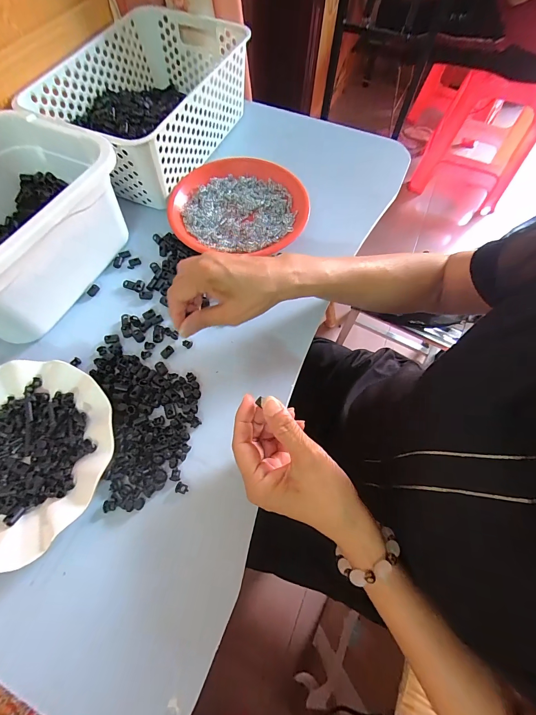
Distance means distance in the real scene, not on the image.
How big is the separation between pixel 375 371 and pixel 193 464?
13.13 inches

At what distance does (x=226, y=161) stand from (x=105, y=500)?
47.2 centimetres

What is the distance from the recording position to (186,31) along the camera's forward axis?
1.568 ft

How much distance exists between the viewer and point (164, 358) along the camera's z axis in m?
0.36

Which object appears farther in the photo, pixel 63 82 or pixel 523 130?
pixel 523 130

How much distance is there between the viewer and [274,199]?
1.489 ft

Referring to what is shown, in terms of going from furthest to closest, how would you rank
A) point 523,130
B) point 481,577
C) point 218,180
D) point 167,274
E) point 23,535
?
1. point 523,130
2. point 218,180
3. point 167,274
4. point 481,577
5. point 23,535

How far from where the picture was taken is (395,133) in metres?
1.48

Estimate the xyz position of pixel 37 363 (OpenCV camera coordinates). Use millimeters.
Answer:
(-248, 6, 329)

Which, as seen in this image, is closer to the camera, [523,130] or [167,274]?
[167,274]

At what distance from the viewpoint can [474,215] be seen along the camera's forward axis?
1.38 m

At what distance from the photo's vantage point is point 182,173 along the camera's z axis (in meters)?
0.45

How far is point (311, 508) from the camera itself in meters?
0.24

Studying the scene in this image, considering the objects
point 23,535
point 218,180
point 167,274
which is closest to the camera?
point 23,535

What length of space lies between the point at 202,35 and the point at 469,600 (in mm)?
812

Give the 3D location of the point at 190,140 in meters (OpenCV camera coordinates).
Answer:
(-0.111, -0.312, 0.432)

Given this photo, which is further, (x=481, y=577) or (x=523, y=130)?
(x=523, y=130)

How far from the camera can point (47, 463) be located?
0.29m

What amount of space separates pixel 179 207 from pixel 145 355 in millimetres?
230

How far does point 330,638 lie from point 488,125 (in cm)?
196.6

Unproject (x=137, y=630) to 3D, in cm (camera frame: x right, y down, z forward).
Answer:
(-10.6, 21.9, 25.7)

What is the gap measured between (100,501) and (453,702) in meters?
0.32

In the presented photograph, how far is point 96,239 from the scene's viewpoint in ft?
1.24
